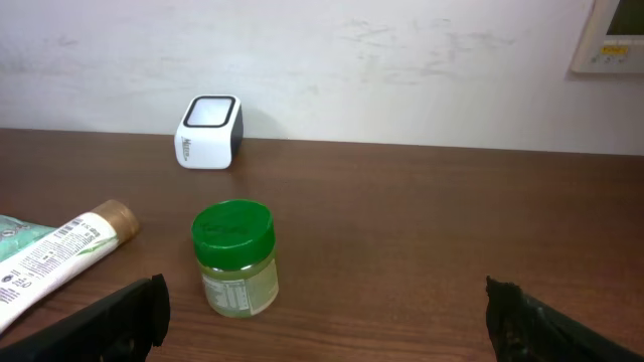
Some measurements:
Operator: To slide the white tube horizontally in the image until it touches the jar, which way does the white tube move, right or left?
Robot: right
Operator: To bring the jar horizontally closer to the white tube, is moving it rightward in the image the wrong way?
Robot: yes
